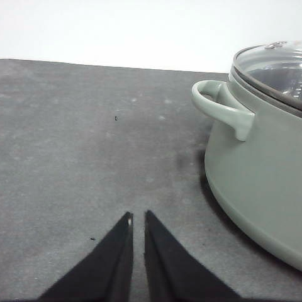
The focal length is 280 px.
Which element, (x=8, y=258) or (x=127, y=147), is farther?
(x=127, y=147)

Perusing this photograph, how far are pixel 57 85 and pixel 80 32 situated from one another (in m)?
0.175

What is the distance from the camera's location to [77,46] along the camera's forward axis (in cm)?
68.7

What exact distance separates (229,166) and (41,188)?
0.199 meters

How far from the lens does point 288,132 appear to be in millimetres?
198

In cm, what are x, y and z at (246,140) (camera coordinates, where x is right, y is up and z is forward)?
(7.6, 0.9, 22.8)

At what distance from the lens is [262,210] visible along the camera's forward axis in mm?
231

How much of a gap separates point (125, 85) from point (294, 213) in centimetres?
46.6

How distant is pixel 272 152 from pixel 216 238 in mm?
106

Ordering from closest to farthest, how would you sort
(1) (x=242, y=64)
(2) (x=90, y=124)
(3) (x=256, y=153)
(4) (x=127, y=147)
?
(3) (x=256, y=153) < (1) (x=242, y=64) < (4) (x=127, y=147) < (2) (x=90, y=124)

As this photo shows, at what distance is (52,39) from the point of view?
674mm

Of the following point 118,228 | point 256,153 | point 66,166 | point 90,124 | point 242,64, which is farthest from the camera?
point 90,124

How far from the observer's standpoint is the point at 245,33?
0.696m

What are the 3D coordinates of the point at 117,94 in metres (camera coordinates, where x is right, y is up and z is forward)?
(-0.066, 0.111, 0.561)

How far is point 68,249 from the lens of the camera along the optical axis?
24.7 cm

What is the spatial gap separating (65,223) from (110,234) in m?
0.185

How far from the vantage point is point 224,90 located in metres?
0.263

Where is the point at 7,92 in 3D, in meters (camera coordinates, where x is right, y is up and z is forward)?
(-0.266, 0.109, 0.526)

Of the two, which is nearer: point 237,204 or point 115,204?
point 237,204

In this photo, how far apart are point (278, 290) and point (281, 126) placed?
0.133 meters

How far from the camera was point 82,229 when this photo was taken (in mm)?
267

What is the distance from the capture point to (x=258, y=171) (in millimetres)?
224

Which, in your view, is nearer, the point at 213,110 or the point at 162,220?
the point at 213,110
